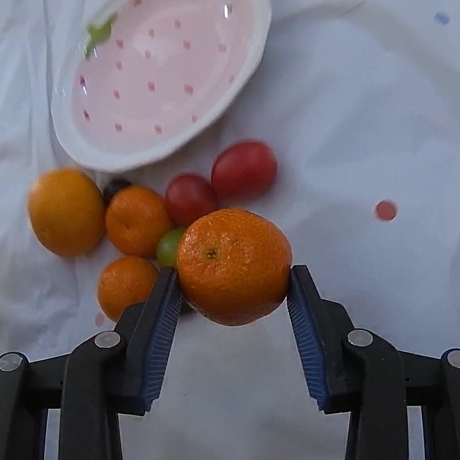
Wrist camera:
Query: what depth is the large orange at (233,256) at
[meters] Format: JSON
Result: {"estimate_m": 0.105}
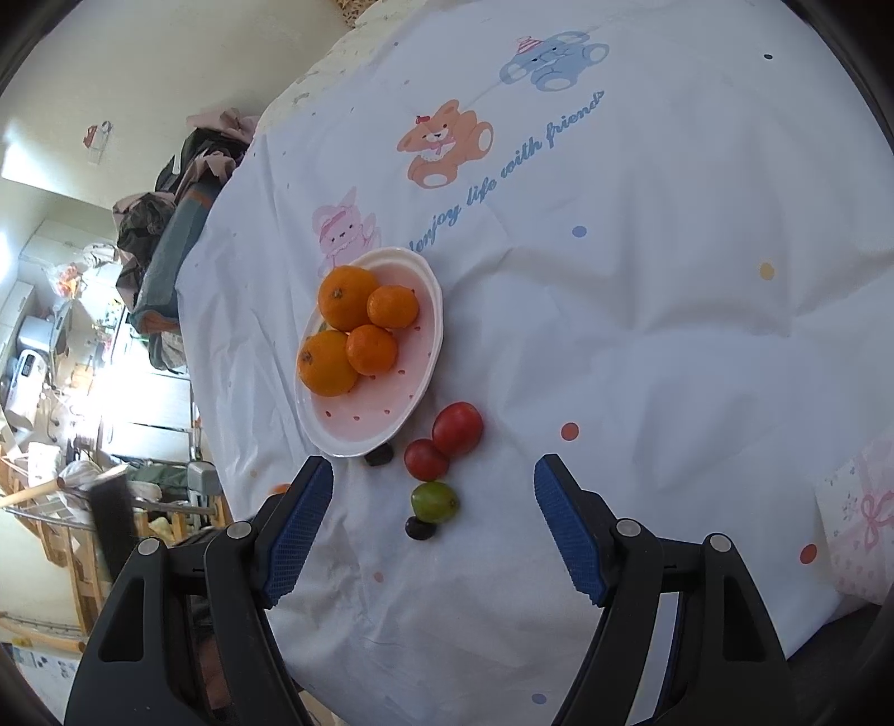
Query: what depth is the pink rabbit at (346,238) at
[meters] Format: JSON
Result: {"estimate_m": 0.383}
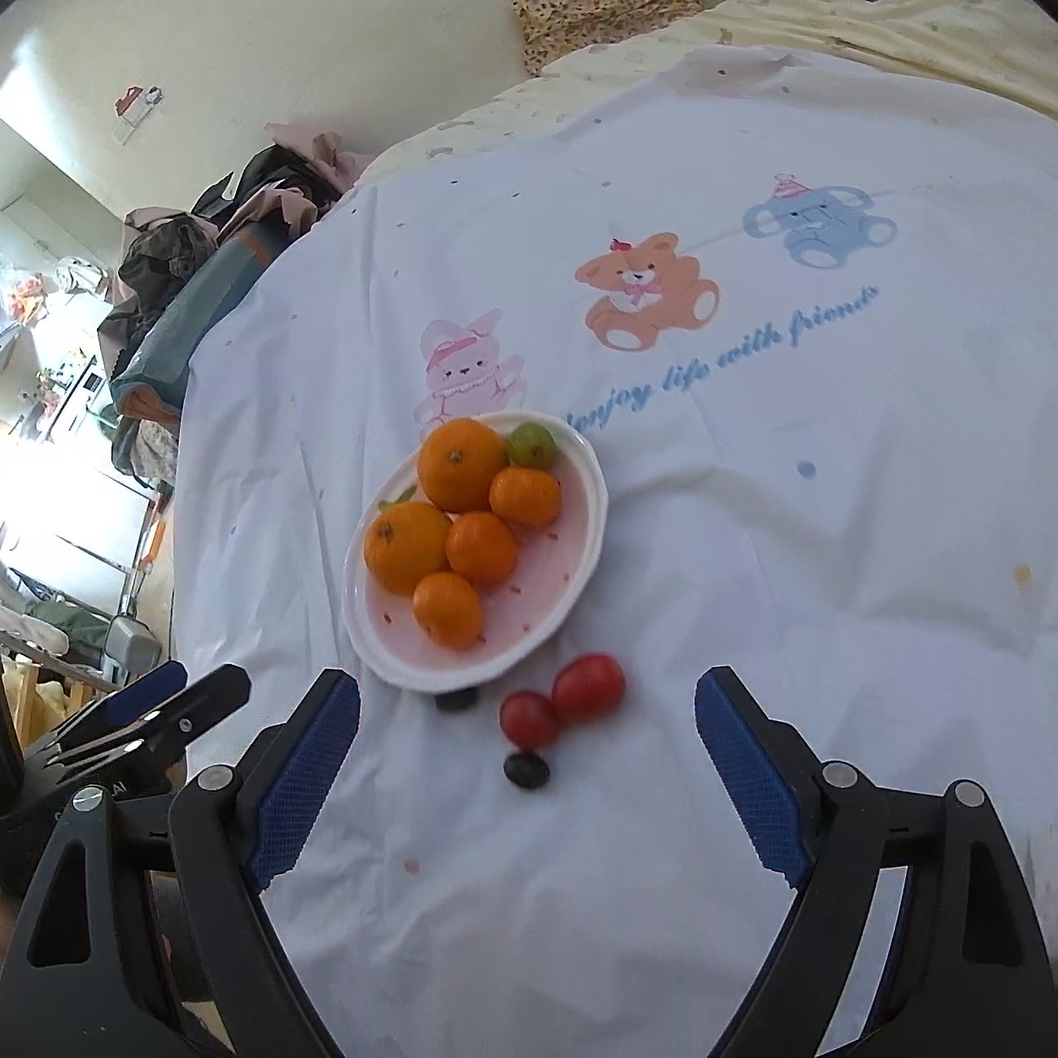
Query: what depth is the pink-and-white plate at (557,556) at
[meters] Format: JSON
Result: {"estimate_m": 0.297}
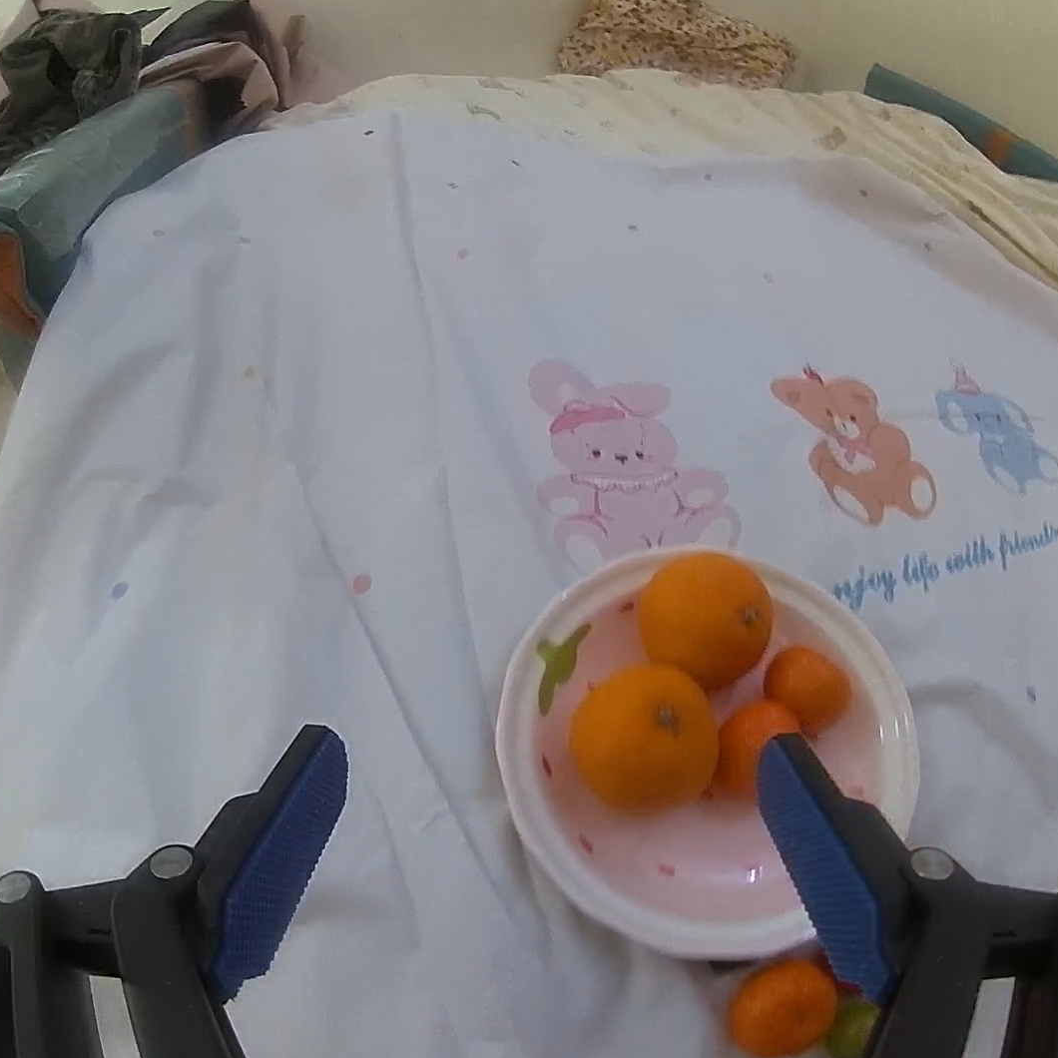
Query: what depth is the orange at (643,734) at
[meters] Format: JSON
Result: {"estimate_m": 0.222}
